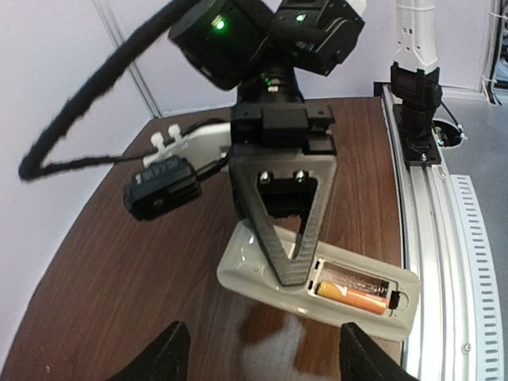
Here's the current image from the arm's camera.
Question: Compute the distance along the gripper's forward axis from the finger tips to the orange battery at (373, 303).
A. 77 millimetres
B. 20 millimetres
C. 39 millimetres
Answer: C

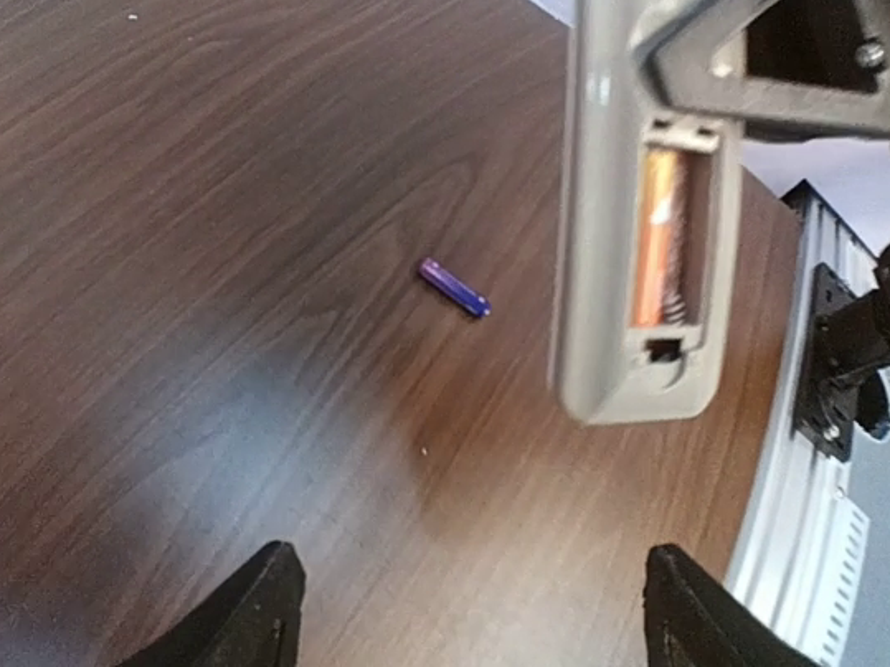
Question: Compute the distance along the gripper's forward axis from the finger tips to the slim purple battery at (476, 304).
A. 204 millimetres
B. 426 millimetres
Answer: A

